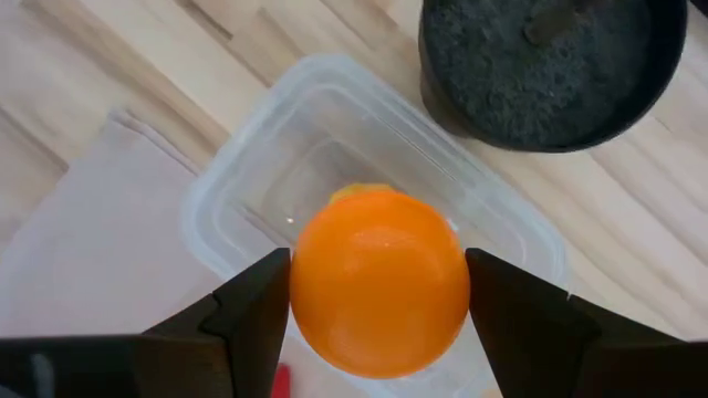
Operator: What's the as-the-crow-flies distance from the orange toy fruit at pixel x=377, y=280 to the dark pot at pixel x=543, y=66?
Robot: 6.2 inches
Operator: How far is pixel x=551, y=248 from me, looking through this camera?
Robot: 7.2 inches
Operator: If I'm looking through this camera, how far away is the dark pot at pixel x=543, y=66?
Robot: 7.1 inches
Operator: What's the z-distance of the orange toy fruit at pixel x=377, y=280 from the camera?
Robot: 3.5 inches
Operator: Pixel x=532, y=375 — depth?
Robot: 2.9 inches
